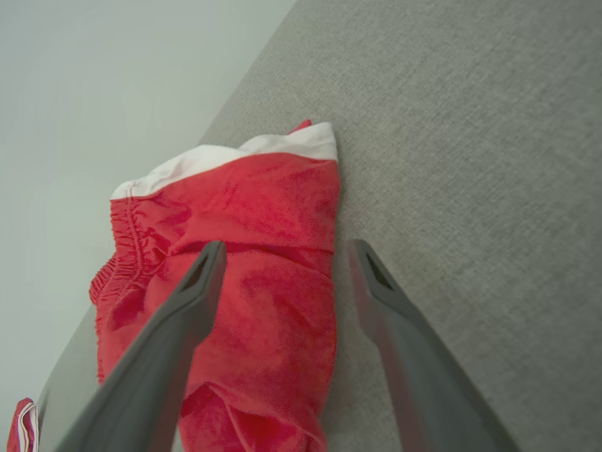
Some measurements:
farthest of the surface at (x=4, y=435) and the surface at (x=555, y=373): The surface at (x=4, y=435)
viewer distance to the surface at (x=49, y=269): 51.3cm
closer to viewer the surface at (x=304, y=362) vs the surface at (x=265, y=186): The surface at (x=304, y=362)
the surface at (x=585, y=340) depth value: 9.2cm
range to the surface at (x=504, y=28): 13.4cm
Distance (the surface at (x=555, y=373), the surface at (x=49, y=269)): 67.4cm
